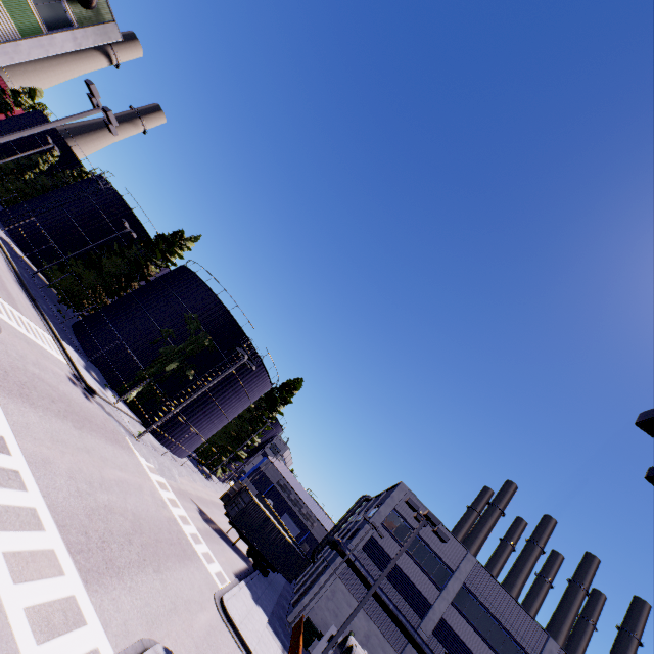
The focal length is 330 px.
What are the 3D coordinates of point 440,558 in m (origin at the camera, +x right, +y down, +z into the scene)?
(10.42, 21.17, 29.91)

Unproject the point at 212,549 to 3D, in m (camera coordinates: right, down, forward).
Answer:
(-7.96, 15.39, 22.64)

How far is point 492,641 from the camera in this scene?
27.1m

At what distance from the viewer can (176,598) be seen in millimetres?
13438

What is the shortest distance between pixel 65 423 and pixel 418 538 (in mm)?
30047

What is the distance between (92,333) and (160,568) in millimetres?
23897

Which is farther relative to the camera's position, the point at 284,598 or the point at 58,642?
the point at 284,598

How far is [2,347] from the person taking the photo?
15219 mm

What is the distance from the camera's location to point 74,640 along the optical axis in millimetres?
7719

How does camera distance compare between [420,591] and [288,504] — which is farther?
[288,504]

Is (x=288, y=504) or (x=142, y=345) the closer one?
(x=142, y=345)

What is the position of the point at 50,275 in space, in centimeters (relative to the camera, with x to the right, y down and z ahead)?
(-2811, -525, 3325)

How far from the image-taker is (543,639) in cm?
2728

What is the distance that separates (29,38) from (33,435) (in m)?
23.3

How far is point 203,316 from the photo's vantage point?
32.3 meters

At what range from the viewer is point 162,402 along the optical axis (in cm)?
3006

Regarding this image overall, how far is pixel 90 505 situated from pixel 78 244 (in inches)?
1451

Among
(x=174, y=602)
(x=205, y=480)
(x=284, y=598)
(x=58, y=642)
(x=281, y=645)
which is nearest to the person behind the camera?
(x=58, y=642)

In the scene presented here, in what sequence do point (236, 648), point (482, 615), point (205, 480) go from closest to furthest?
point (236, 648)
point (482, 615)
point (205, 480)

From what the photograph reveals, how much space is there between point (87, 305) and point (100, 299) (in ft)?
6.29

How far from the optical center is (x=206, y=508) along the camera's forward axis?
30.1 meters

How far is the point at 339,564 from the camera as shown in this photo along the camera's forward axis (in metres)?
27.6

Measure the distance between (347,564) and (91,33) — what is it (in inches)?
1715
